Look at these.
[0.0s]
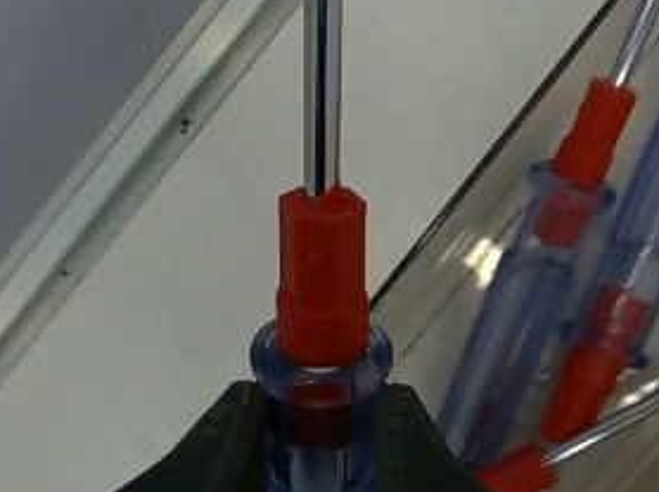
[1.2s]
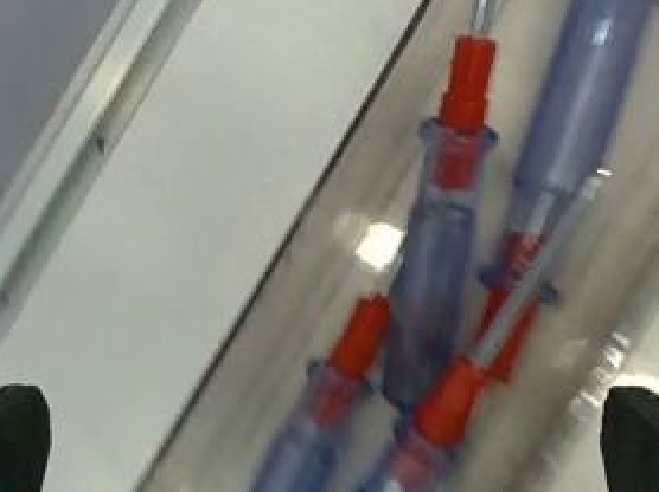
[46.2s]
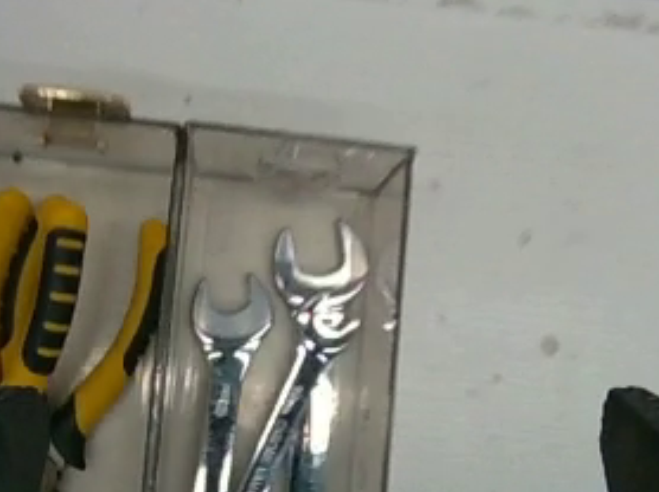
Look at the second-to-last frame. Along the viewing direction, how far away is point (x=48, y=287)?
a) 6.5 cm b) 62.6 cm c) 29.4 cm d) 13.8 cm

c

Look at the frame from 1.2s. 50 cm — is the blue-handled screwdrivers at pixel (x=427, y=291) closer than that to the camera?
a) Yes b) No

a

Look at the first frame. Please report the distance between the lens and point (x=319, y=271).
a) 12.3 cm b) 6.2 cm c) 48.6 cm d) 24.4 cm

a

